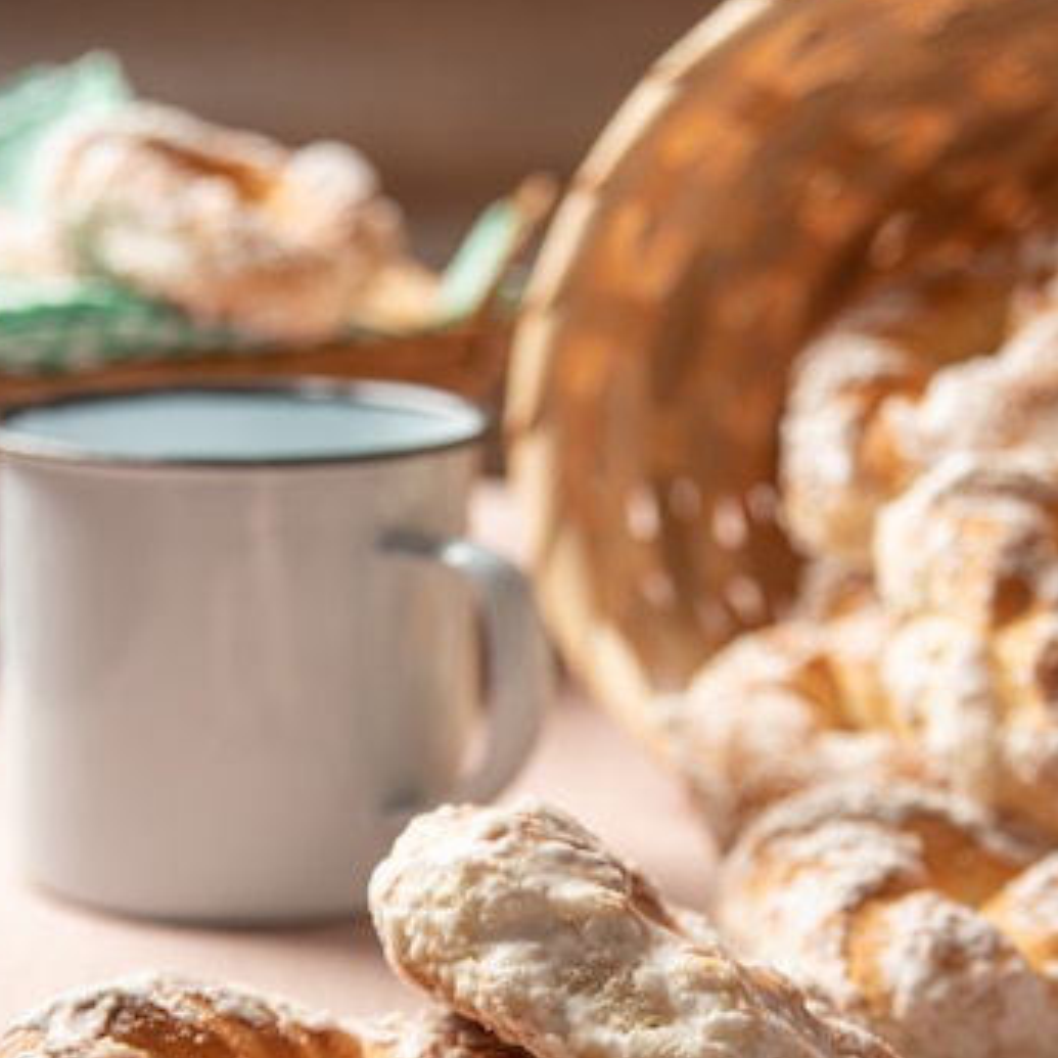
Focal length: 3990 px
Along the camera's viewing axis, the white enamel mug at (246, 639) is sixty-four centimetres out.
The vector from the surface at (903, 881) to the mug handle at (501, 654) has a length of eight centimetres.
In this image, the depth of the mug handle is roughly sixty-five centimetres.
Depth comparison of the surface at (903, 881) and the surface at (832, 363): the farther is the surface at (832, 363).
